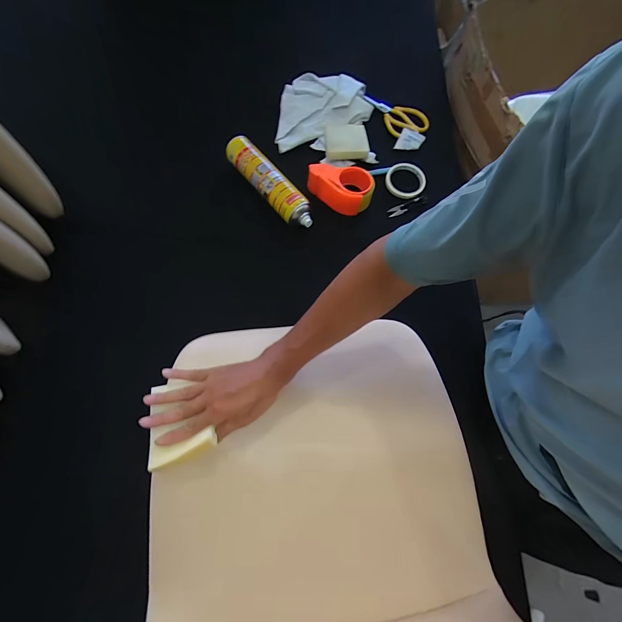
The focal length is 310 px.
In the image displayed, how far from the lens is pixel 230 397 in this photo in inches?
16.58

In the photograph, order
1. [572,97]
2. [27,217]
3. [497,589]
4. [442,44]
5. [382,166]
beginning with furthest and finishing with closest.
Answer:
1. [442,44]
2. [382,166]
3. [27,217]
4. [497,589]
5. [572,97]

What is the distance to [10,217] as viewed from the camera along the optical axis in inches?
20.10

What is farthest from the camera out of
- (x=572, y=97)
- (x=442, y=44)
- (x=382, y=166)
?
(x=442, y=44)

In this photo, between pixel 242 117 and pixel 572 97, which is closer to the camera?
pixel 572 97

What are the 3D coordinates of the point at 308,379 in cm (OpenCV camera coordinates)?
(-0.5, 11.1, 49.9)

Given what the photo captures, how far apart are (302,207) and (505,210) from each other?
1.488 ft

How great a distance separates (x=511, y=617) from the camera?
1.253 ft

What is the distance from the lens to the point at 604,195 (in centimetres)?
19.8

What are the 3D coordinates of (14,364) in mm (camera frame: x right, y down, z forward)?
(-523, 94, 546)

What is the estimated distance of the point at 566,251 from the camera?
0.239 meters

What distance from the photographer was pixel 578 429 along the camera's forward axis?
0.295 metres

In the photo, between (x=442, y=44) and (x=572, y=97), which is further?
(x=442, y=44)

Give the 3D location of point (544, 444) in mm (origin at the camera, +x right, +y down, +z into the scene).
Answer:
(274, 157, 363)

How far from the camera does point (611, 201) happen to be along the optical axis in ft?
0.641

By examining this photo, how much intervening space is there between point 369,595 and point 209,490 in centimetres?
26.2

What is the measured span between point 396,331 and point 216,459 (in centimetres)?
35.3

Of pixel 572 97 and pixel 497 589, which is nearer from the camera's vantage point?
pixel 572 97

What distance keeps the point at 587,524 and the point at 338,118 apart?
2.898ft

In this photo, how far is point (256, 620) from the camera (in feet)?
1.315

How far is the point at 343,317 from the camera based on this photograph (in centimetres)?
42.7

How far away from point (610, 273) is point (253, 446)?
0.444 meters

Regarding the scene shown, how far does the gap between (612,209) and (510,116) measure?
705 mm
